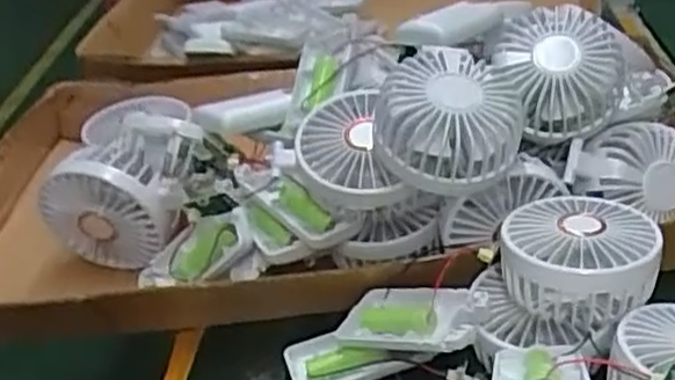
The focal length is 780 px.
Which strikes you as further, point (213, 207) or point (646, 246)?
point (213, 207)

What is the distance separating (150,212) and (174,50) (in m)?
0.387

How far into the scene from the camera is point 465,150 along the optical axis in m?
0.450

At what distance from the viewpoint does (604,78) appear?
0.492m

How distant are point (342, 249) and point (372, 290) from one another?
1.88 inches

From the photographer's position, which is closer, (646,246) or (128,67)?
(646,246)

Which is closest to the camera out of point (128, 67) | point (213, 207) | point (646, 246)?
point (646, 246)

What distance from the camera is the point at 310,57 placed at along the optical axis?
1.983 feet

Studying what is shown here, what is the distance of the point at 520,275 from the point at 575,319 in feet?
0.141

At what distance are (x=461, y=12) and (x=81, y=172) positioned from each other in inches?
11.17

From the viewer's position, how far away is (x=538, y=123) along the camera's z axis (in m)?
0.503

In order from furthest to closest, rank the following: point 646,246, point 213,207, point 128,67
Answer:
point 128,67 → point 213,207 → point 646,246

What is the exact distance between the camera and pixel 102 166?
22.05 inches

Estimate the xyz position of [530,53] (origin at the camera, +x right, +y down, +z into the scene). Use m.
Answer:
(0.125, -0.088, 0.497)

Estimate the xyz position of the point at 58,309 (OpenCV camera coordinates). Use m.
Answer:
(-0.163, 0.074, 0.505)

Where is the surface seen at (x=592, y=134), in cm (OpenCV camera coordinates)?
(16.8, -3.7, 49.9)

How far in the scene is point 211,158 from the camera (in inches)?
21.87

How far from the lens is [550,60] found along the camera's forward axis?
49.4cm

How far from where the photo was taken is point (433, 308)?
448mm

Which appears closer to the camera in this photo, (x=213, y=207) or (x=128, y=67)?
(x=213, y=207)

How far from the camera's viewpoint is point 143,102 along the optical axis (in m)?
0.749

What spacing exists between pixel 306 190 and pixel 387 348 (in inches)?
5.10

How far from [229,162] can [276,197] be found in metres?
0.042
